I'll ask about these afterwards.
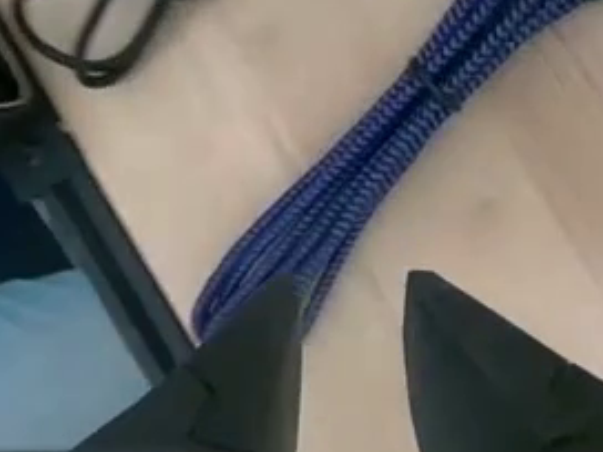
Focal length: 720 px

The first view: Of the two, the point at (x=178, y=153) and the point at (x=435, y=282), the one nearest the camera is the point at (x=435, y=282).
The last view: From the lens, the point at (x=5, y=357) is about 54 centimetres away.
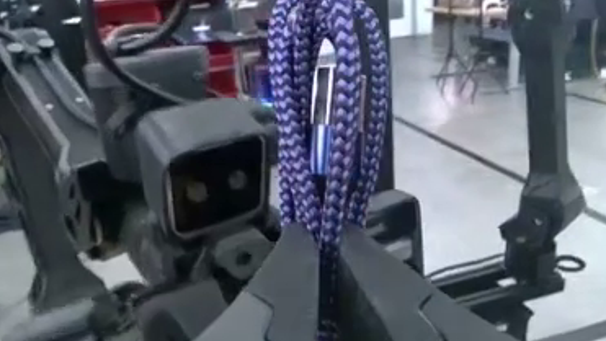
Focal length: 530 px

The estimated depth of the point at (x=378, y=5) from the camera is 54 centimetres.
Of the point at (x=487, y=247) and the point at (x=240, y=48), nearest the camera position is the point at (x=487, y=247).
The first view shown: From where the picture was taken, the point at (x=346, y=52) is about 18 centimetres away.
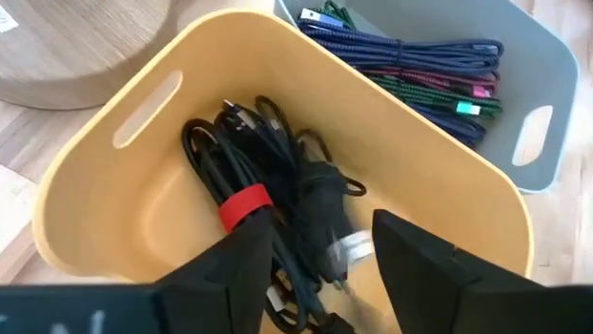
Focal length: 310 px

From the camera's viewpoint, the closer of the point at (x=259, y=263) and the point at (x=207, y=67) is the point at (x=259, y=263).
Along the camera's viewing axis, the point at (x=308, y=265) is 18 centimetres out.
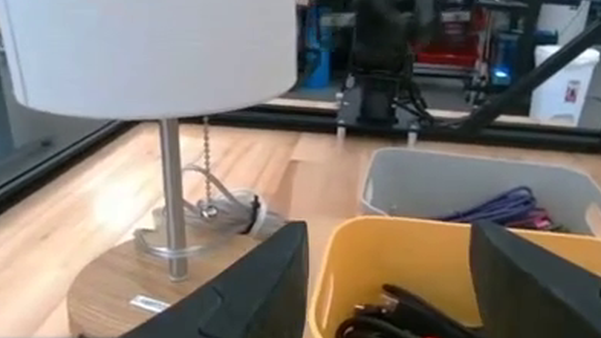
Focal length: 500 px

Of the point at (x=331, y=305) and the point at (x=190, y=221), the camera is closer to the point at (x=331, y=305).
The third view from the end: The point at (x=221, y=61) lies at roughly 429 centimetres from the camera.
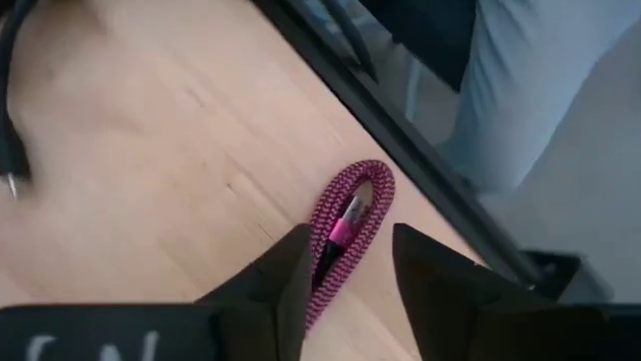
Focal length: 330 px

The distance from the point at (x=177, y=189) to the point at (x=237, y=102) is 5 centimetres.
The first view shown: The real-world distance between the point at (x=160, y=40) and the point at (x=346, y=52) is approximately 5 centimetres.
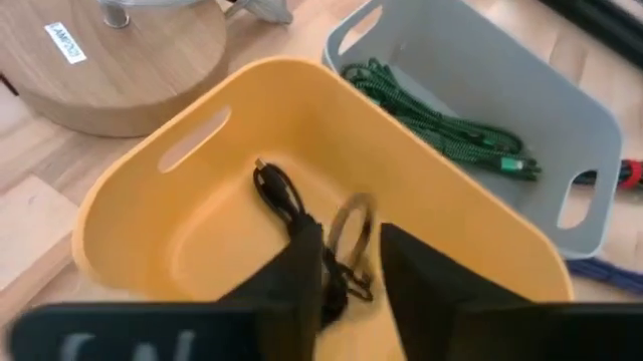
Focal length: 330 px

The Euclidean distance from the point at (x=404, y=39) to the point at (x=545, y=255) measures 20 centimetres.
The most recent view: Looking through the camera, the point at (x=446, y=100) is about 30 centimetres away.
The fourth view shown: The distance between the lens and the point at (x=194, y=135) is 75 centimetres.
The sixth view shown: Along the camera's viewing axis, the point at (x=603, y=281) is 27 centimetres out.
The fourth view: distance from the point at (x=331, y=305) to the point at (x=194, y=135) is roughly 49 centimetres
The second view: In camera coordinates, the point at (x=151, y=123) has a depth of 22 centimetres.
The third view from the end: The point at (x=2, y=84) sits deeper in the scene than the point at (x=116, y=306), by 244 centimetres.
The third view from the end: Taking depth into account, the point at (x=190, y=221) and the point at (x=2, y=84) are 284 centimetres apart.
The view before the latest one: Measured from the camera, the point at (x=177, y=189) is 14 centimetres away.
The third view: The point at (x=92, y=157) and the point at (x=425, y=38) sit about 27 centimetres from each other.
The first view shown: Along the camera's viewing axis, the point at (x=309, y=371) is 20 centimetres out.
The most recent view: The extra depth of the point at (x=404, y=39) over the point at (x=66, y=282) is 11 centimetres.
